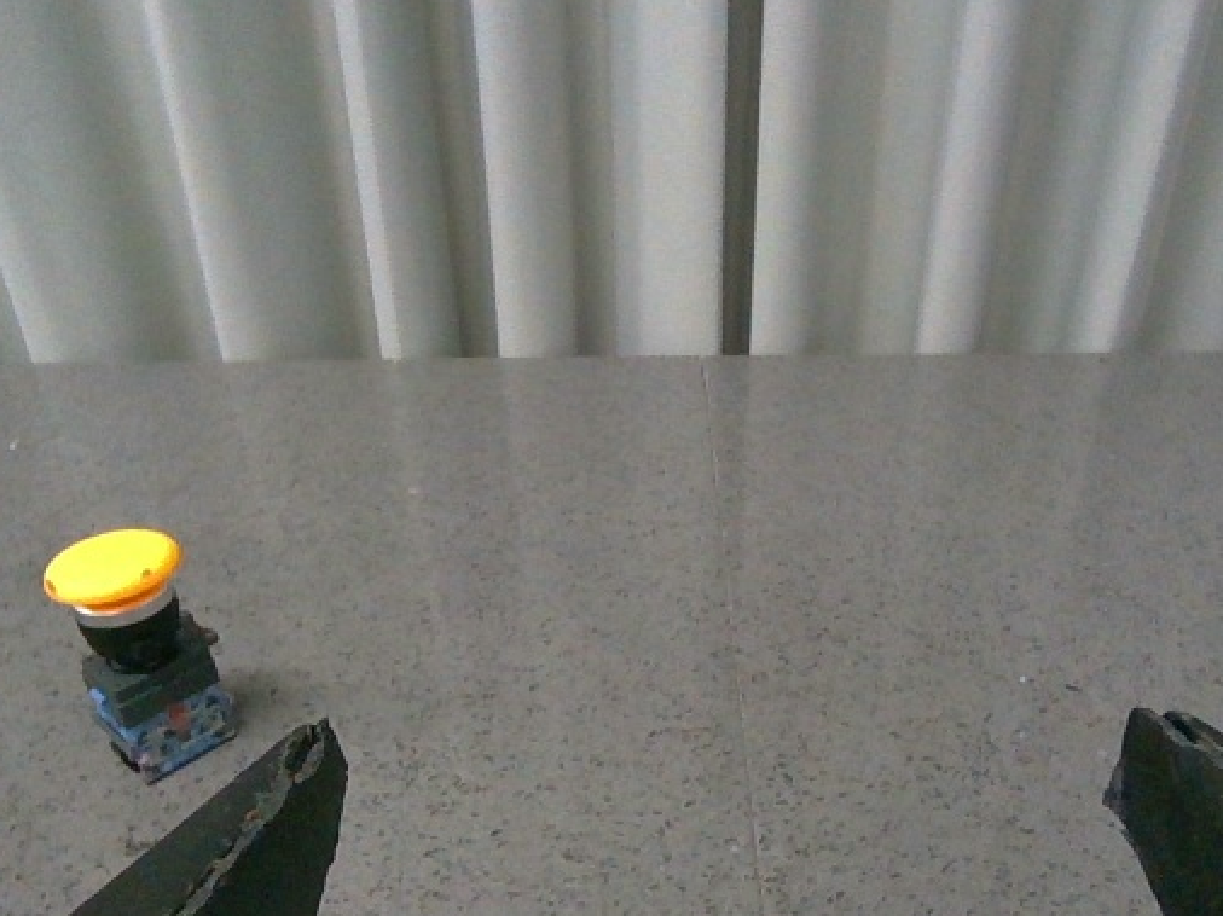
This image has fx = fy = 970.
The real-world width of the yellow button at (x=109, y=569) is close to 3.8 centimetres.
